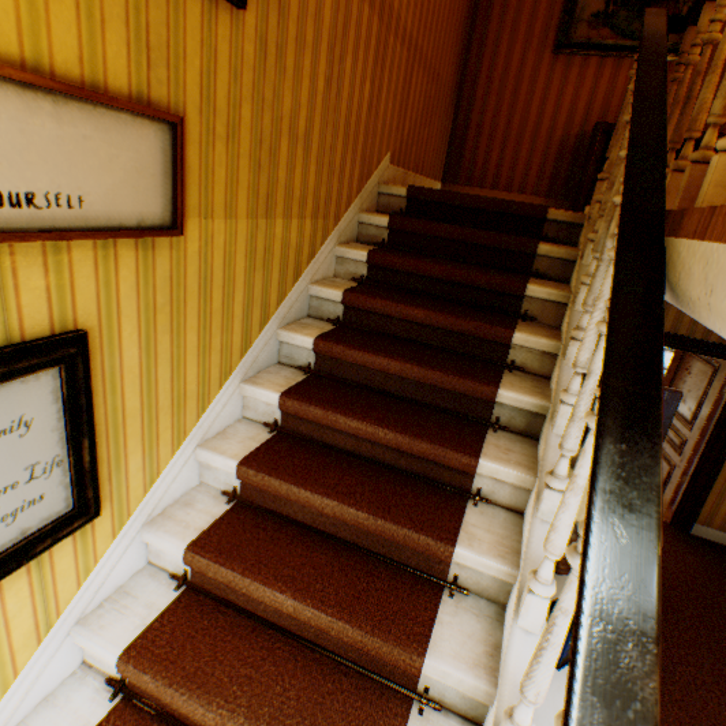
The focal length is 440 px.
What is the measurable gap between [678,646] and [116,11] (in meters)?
5.75

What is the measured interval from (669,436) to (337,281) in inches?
211

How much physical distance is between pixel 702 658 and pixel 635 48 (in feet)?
19.2

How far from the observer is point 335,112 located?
8.55ft

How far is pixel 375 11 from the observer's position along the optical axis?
2.74 m

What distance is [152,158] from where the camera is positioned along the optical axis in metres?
1.52

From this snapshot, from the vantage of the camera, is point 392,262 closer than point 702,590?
Yes

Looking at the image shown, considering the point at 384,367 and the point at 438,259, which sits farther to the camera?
the point at 438,259

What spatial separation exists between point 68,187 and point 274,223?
1141 millimetres

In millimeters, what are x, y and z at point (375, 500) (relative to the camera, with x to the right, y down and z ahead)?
(63, 621, 2000)

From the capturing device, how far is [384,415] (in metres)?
2.27

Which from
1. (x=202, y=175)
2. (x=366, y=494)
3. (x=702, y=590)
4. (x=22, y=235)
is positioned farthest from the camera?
(x=702, y=590)

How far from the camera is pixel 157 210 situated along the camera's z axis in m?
1.60

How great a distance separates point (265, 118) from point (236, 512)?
1882 millimetres

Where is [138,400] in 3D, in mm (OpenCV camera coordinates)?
(-903, 149, 1806)

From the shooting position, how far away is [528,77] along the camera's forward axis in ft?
15.4

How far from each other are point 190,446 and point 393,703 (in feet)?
4.56

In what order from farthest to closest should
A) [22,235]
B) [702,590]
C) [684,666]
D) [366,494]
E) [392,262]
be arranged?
[702,590], [684,666], [392,262], [366,494], [22,235]

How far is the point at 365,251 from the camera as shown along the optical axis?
9.85 ft

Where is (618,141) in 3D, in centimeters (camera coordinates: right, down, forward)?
(164, -142, 269)

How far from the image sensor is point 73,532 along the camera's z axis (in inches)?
65.2

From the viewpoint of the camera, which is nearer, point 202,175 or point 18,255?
point 18,255

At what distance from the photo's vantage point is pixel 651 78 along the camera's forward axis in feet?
6.74
